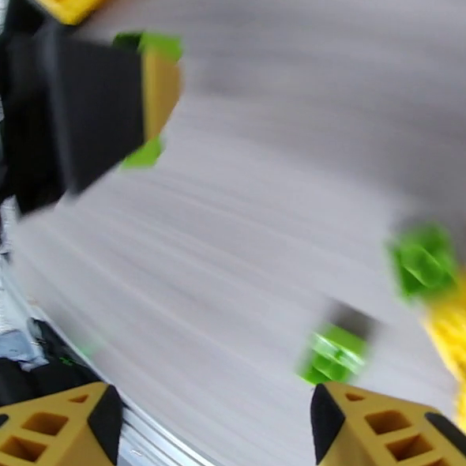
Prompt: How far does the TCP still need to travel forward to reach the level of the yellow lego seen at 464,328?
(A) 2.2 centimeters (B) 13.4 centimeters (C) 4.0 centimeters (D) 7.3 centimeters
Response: (A) 2.2 centimeters

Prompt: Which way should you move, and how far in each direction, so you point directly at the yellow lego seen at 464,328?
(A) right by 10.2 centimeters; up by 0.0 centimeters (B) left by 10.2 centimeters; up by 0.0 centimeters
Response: (A) right by 10.2 centimeters; up by 0.0 centimeters

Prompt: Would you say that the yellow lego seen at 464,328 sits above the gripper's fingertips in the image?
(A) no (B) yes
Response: (B) yes

